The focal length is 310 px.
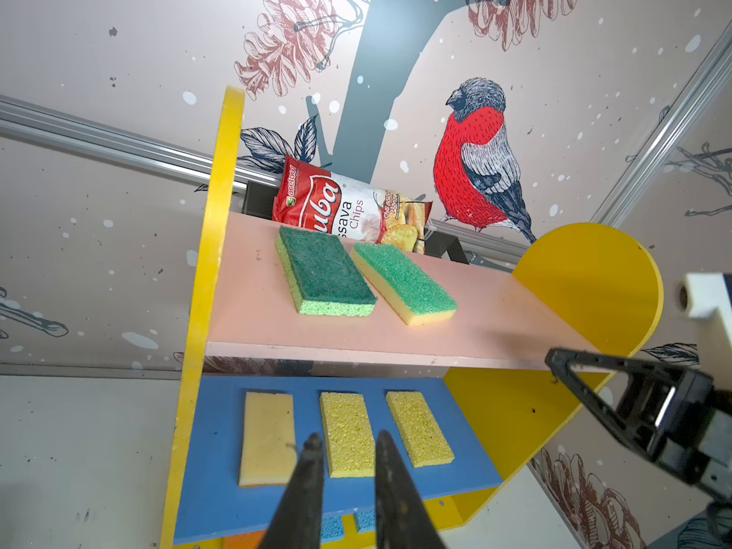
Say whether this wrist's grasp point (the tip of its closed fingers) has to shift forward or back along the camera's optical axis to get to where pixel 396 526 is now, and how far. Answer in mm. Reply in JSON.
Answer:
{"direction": "back", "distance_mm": 32}

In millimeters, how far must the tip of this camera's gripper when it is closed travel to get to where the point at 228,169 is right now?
148

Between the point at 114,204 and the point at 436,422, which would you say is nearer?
the point at 114,204

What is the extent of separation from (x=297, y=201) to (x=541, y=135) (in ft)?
1.673

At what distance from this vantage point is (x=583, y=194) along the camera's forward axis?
28.78 inches

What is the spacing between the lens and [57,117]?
365 mm

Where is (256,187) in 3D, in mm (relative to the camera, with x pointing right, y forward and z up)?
(-164, 449, 122)

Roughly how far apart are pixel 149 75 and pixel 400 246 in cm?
42.2

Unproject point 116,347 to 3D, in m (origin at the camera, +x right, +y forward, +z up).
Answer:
(-0.489, 0.576, -0.133)

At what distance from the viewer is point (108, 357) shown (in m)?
0.579

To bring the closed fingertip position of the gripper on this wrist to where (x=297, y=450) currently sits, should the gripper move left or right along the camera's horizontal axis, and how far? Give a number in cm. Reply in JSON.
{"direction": "left", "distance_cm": 8.8}

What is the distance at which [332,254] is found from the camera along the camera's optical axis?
0.320 meters

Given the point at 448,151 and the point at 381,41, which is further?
the point at 448,151

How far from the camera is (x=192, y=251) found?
1.754 ft

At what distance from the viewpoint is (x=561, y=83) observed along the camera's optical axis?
0.584 m

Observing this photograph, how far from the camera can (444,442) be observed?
536 millimetres

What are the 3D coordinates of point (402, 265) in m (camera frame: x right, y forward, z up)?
(0.041, 0.363, 0.010)

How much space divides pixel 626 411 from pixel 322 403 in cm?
38.4

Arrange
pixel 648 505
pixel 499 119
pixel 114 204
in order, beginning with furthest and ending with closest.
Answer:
pixel 648 505 > pixel 499 119 > pixel 114 204

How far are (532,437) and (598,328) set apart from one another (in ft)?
0.622

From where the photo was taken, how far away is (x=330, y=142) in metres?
0.518

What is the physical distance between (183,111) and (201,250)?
37.2 cm

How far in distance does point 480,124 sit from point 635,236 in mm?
445

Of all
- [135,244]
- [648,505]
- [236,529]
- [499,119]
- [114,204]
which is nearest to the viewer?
[236,529]

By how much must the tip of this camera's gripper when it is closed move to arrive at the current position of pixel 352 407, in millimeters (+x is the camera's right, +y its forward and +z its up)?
(-18, 422, -158)

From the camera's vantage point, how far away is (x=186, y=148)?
453 mm

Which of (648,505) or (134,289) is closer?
(134,289)
